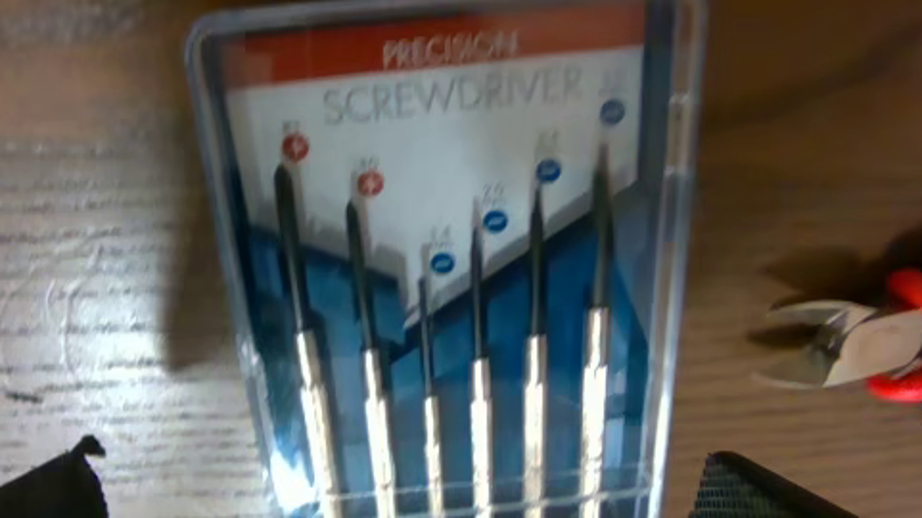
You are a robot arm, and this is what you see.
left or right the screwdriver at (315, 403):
left
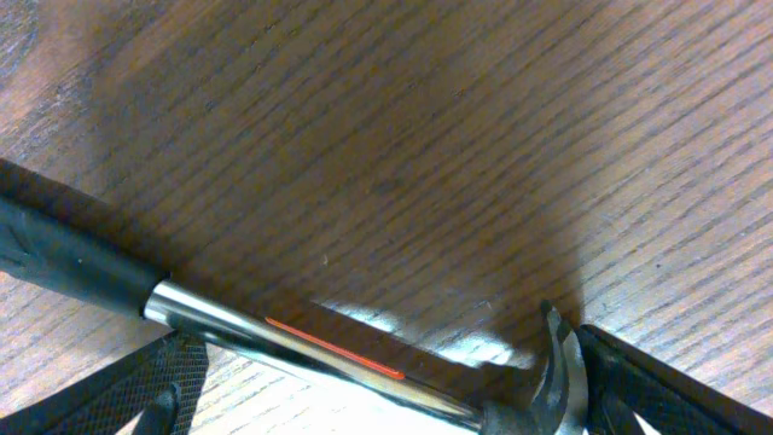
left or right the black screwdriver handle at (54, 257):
left
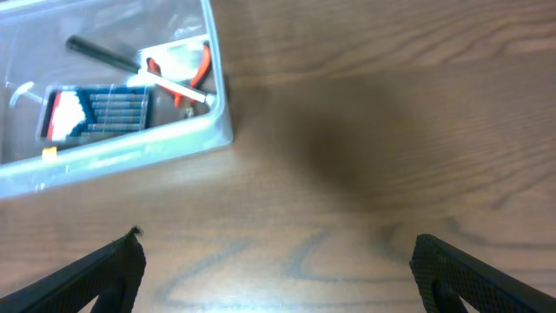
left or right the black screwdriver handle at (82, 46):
left
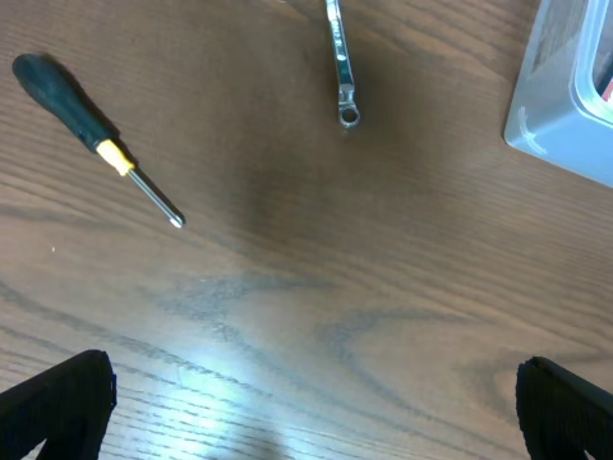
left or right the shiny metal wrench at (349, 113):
right
